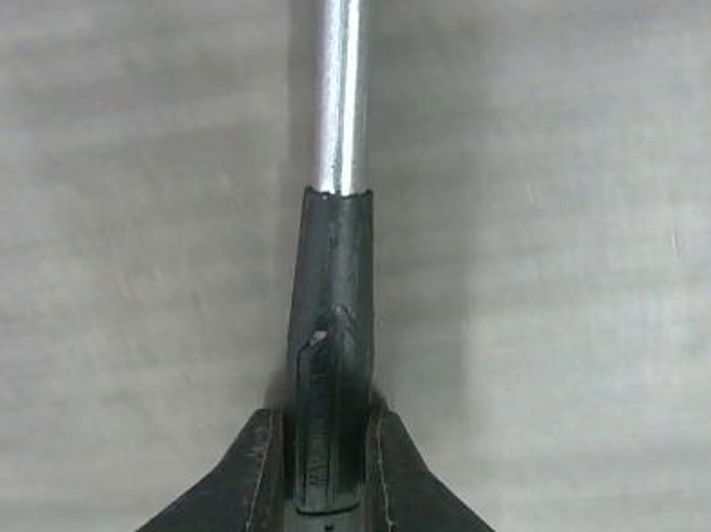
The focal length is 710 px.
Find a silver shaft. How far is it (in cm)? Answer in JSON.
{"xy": [341, 140], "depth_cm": 11.9}
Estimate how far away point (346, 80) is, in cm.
11.6
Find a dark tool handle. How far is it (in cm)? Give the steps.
Position in the image: (330, 333)
Opposite edges: (287, 375), (369, 378)
Span in the image = √((369 − 287)² + (378 − 375)²) = 82 px
Real span ≈ 1.6 cm
Depth = focal length × real span ÷ span in the image = 710 × 1.6 ÷ 82 = 13.9 cm
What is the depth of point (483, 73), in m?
0.124
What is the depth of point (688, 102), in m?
0.124
